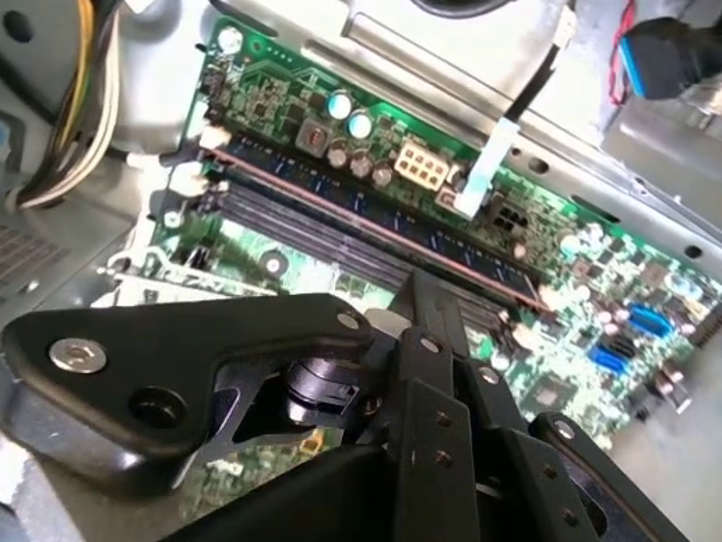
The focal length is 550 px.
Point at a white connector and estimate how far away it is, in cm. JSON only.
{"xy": [425, 168], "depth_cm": 20.6}
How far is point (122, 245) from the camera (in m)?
0.22
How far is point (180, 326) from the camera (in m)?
0.09
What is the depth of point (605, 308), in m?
0.25
